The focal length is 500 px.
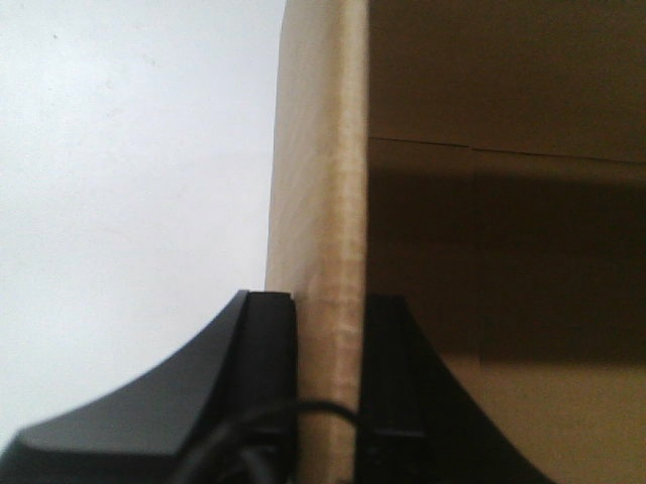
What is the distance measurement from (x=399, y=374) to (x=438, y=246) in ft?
0.922

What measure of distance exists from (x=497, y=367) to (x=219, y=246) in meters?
0.212

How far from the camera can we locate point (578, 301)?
0.358 meters

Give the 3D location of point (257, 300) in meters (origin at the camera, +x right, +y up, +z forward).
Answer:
(-0.012, -0.018, 0.111)

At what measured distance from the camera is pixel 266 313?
10.6 cm

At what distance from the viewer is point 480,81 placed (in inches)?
10.80

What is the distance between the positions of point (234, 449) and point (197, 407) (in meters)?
0.010

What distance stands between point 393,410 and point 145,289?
1.006ft

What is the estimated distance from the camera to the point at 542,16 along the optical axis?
0.726 feet

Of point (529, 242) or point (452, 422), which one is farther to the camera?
point (529, 242)

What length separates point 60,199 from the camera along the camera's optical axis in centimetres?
36.3

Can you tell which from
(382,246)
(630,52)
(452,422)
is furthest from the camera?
(382,246)

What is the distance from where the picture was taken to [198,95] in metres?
0.409

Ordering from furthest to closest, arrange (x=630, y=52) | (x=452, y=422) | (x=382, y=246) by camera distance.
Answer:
(x=382, y=246)
(x=630, y=52)
(x=452, y=422)

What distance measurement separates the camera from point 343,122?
9.5 cm

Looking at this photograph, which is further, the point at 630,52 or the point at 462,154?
the point at 462,154

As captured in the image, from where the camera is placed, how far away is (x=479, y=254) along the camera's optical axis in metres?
0.359

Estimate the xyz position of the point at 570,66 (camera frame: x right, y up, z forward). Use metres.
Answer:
(0.134, 0.080, 0.257)

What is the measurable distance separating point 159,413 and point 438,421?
0.134 feet

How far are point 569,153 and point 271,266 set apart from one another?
25.9 cm

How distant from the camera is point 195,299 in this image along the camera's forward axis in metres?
0.354

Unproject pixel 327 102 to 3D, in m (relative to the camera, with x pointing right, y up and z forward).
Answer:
(0.003, 0.026, 0.107)
